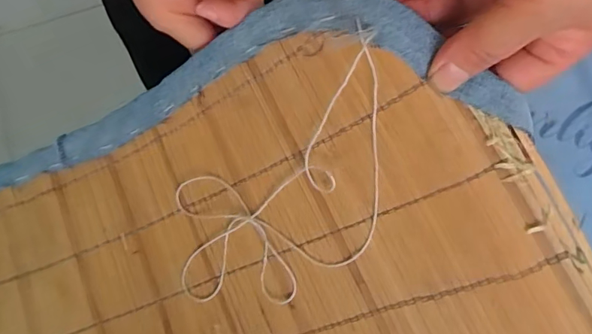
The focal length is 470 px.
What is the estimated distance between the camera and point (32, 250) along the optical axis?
1.071 ft

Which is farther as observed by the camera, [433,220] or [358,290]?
[358,290]

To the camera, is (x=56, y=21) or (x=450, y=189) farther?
(x=56, y=21)

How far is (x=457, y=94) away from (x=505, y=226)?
66mm

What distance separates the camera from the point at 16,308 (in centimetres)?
31.5

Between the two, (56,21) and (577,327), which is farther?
(56,21)

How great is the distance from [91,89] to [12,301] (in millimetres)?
710

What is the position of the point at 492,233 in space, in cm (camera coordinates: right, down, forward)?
(9.3, 3.2, 22.4)

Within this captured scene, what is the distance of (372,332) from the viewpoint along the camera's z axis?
0.880 feet

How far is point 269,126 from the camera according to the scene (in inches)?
10.99

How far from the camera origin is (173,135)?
311mm

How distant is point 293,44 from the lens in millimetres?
264

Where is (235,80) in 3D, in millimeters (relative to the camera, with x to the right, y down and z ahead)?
(-36, -52, 284)

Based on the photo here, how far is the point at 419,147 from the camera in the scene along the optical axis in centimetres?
23.5

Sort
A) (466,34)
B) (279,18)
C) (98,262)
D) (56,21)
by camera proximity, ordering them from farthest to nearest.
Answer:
1. (56,21)
2. (98,262)
3. (279,18)
4. (466,34)

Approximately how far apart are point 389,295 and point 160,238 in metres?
0.15

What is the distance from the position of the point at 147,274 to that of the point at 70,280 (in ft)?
0.18

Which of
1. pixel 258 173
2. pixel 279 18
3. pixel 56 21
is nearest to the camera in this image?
pixel 279 18

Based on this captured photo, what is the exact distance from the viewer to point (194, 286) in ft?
1.00

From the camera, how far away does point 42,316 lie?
31.4 centimetres

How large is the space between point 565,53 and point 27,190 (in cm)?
34.1

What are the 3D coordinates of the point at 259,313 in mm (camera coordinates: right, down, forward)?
(-23, 91, 293)

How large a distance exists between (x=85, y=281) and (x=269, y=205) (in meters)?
0.14
